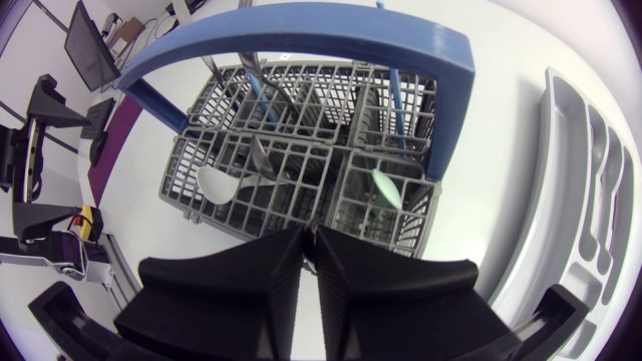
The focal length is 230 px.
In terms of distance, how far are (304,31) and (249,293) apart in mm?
60

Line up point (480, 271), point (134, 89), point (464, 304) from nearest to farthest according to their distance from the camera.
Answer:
point (464, 304), point (134, 89), point (480, 271)

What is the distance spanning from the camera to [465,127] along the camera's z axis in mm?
234

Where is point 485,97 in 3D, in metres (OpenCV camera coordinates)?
(0.239, -0.098, 0.236)

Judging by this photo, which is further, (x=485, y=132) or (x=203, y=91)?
(x=485, y=132)

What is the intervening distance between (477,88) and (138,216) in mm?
621

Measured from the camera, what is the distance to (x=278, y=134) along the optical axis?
164 millimetres

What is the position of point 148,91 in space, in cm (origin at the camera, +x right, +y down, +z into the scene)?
(-12.8, -6.1, 13.8)

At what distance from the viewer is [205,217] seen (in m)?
0.154

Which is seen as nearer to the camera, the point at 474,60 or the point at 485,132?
the point at 485,132

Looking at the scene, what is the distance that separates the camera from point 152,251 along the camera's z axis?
1.023 ft

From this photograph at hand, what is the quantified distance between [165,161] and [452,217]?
464mm

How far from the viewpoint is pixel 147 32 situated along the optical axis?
2.696 ft

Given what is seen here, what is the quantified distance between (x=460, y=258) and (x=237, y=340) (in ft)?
0.805

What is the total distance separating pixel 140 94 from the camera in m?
0.132

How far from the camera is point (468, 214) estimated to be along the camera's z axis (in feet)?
0.668

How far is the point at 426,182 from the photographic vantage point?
0.120m

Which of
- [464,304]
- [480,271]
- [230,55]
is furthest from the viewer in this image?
[230,55]

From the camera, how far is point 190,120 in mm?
190

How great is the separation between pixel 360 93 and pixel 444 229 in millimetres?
167

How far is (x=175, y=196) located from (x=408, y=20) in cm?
20.6

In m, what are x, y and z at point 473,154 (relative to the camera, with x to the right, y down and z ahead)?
(0.192, -0.017, 0.221)
